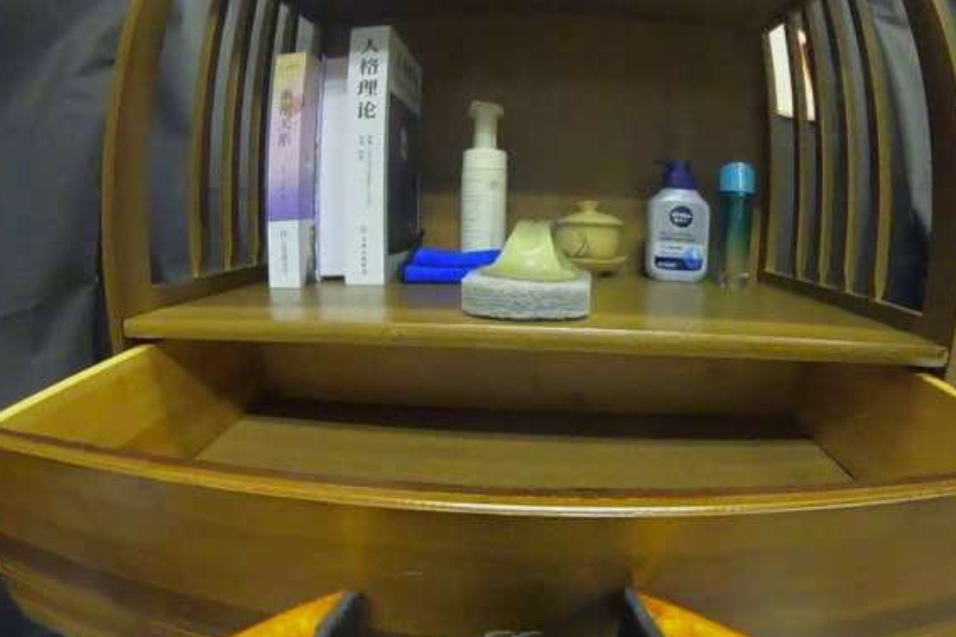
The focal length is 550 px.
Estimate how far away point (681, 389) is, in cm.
45.2
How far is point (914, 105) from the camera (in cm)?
73.4
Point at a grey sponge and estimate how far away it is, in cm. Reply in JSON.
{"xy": [494, 298], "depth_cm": 29.2}
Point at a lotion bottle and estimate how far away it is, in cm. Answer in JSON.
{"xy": [485, 157], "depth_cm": 47.7}
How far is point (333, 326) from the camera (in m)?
0.29
